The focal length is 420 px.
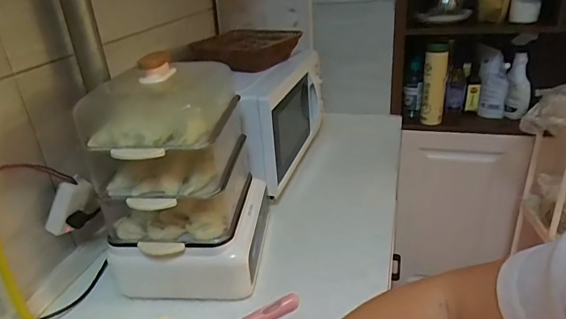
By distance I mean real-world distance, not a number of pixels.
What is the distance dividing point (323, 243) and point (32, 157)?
108.7 centimetres

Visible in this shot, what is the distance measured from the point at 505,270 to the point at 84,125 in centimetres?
58.0

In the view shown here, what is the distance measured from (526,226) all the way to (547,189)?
132 millimetres

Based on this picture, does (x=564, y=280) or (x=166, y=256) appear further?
(x=166, y=256)

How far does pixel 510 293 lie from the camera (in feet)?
0.883

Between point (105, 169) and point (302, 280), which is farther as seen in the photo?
point (302, 280)

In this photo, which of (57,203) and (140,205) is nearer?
(140,205)

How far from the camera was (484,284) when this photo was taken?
0.982ft

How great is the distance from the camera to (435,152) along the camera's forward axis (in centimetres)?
144.5

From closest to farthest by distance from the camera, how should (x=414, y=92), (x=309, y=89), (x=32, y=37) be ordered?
(x=32, y=37) → (x=309, y=89) → (x=414, y=92)

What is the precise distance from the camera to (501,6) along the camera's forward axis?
1135mm

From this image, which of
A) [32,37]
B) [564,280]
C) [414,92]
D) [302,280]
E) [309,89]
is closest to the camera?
[564,280]

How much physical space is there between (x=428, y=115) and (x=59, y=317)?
3.901 ft

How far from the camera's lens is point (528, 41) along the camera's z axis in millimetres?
1337

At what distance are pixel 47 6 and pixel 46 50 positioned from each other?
7.5 centimetres

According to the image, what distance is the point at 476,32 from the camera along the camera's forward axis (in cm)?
122.7

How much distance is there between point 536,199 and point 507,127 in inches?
9.44

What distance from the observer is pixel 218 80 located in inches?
31.47

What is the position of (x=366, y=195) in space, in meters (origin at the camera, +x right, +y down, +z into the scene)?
(0.304, 0.131, 1.523)

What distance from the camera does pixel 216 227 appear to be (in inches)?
28.57

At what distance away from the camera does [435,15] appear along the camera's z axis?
1242 mm

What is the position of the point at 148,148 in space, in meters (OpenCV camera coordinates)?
(-0.202, -0.016, 0.627)

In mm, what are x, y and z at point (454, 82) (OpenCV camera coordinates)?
(557, -250, 1350)
